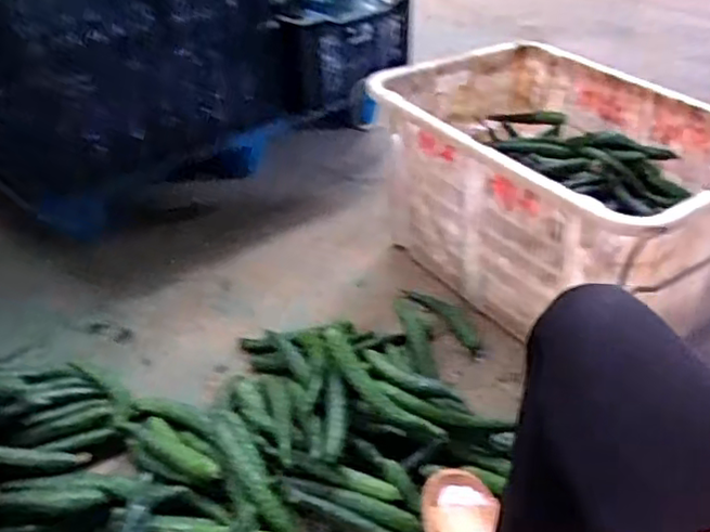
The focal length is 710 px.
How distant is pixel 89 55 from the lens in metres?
1.29

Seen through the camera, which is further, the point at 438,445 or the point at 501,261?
the point at 501,261

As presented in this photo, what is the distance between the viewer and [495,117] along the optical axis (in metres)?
1.48

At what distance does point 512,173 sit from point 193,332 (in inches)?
24.35

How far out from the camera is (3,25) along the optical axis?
1.18 meters

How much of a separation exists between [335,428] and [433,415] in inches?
5.27

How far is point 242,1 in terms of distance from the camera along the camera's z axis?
1412 mm

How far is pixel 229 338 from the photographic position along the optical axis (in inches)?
49.42

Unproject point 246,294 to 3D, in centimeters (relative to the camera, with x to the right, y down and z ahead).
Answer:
(-19.2, 4.9, 135.3)

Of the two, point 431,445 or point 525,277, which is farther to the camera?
point 525,277

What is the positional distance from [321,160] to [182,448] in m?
0.87

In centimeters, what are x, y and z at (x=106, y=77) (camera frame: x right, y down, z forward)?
(-43.7, -34.1, 132.9)

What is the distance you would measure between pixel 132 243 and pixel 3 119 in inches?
11.94

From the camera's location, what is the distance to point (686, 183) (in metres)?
1.22

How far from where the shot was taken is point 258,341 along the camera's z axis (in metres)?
1.23

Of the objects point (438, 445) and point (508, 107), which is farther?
point (508, 107)

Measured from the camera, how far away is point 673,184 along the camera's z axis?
3.995ft

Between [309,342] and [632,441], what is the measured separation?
2.112ft

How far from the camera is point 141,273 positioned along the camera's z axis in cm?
140.7

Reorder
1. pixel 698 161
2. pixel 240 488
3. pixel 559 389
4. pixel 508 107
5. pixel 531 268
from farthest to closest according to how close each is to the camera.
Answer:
pixel 508 107 → pixel 698 161 → pixel 531 268 → pixel 240 488 → pixel 559 389

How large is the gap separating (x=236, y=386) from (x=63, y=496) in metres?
0.27

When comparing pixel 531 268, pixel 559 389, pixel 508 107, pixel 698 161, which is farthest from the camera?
pixel 508 107

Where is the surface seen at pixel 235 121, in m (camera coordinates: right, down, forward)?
(-0.247, -0.309, 1.544)
